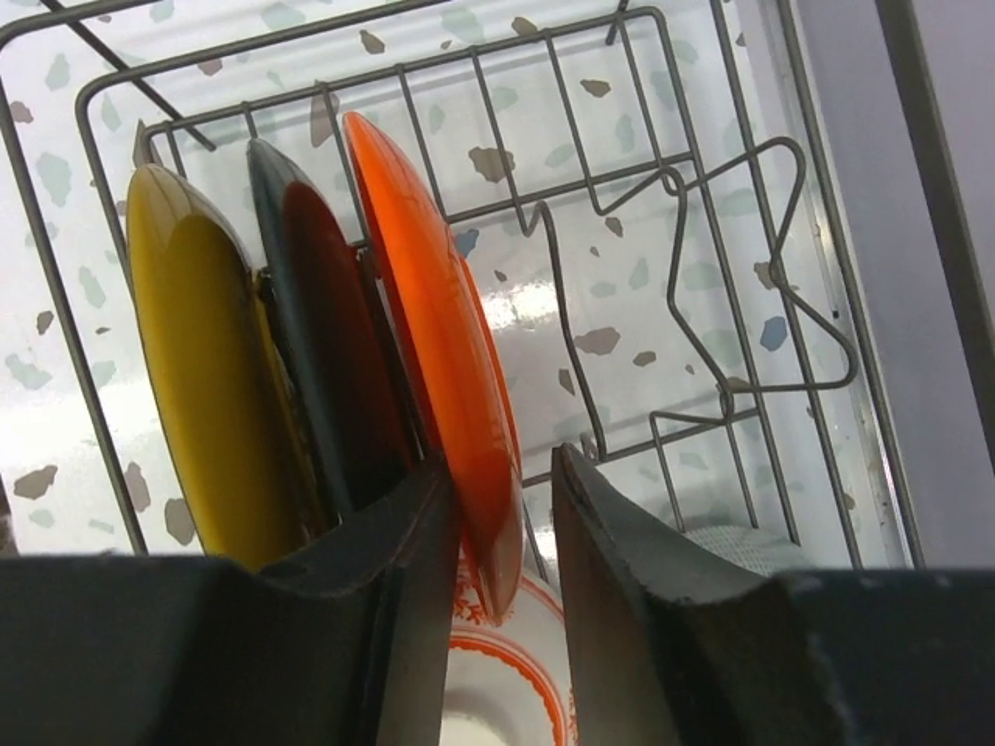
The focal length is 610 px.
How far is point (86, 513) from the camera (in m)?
0.26
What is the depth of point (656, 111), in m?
0.27
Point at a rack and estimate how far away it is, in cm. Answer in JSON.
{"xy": [681, 174], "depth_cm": 26.7}
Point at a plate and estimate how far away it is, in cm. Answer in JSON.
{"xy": [454, 369], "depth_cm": 11.9}
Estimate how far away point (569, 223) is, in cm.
26.5
